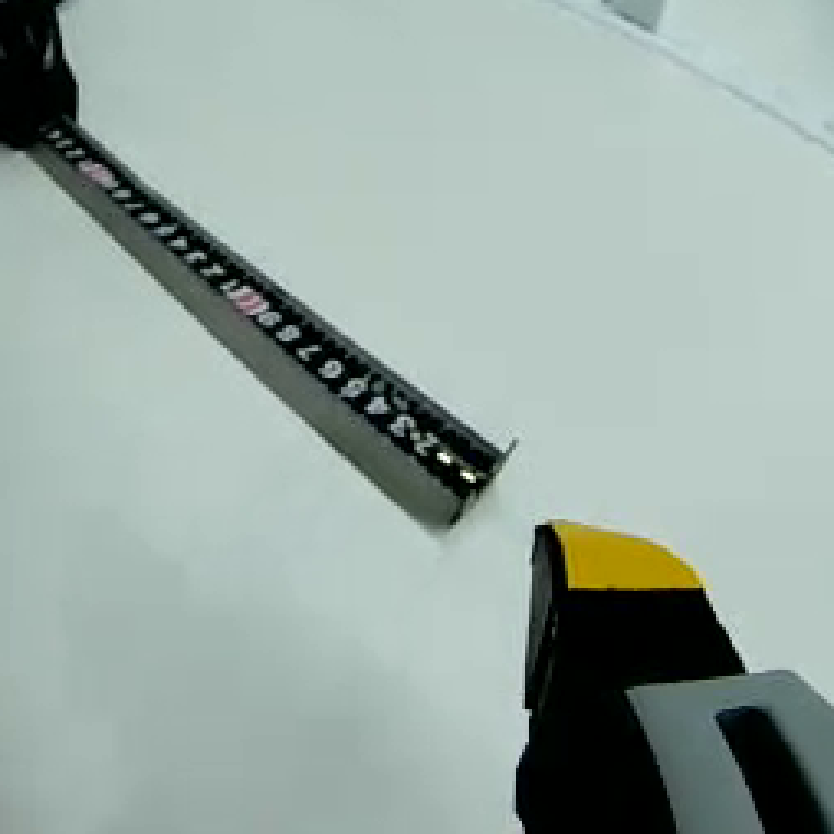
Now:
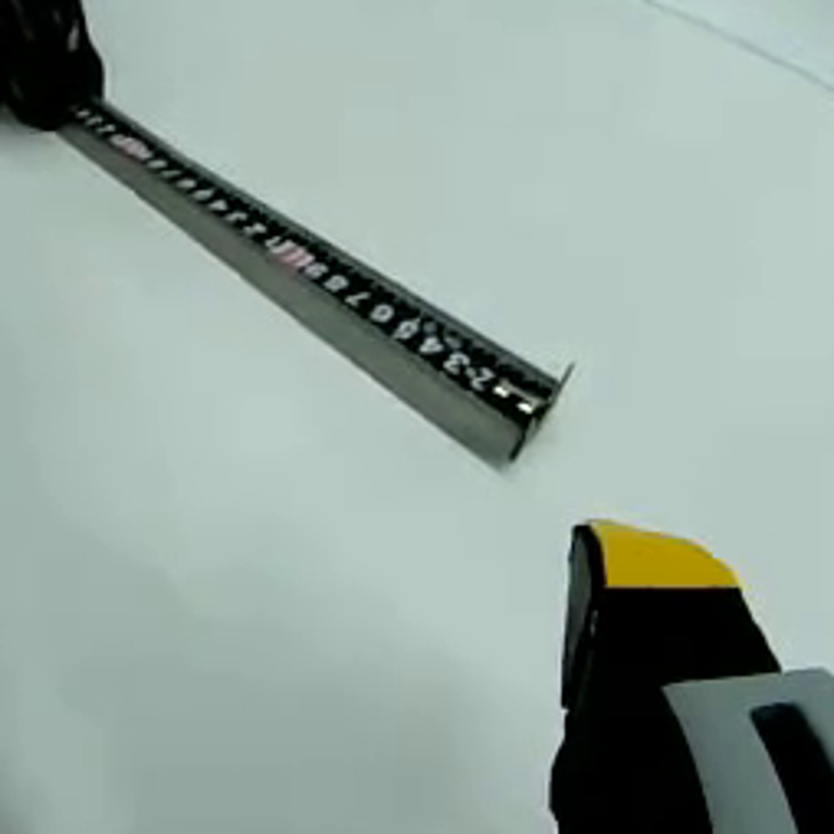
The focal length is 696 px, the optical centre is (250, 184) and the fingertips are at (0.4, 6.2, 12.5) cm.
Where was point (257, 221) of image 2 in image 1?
[216, 262]
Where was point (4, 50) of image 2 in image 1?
out of view
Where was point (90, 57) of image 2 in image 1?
[64, 76]
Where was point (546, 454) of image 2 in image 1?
[486, 523]
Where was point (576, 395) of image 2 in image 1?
[518, 469]
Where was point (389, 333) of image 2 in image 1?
[336, 390]
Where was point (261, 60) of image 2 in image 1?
[237, 86]
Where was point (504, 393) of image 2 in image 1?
[447, 460]
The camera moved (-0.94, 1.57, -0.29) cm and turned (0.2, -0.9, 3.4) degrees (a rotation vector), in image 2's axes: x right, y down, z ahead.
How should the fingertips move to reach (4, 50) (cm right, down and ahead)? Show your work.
Match in image 1: out of view, so can't triangulate
Depth ≈ 32.1 cm
Right of the camera ≈ -12.0 cm
Down from the camera ≈ -6.5 cm
From the fingertips = (right, down, depth) - fingertips = (-12.0, -6.5, 32.1) - (0.4, 6.2, 12.5) = (-12.4, -12.7, 19.6) cm
If I closed now, would that point be between the fingertips? no
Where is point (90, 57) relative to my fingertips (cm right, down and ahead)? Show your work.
Match in image 1: (64, 76)
Lens distortion: small
With the camera's turn undone = (64, 76) rotated by (-0.2, 0.9, -3.4) degrees = (70, 90)
Parallax in y = 90 - 57 = 33 px
Pixels from centre = 90 - 184 = -94 px
Depth = (focal length · move down - pixels from centre · move ahead) / parallax = (696 · 1.57 - (-94) · (-0.29)) / 33 = (1092.72 - 27.26) / 33 = 1065.46 / 33 = 32.3 cm
Right of the camera ≈ -7.6 cm
Down from the camera ≈ -6.0 cm
From the fingertips = (right, down, depth) - fingertips = (-7.6, -6.0, 32.3) - (0.4, 6.2, 12.5) = (-8.0, -12.2, 19.8) cm
If I closed now, would that point be between the fingertips? no
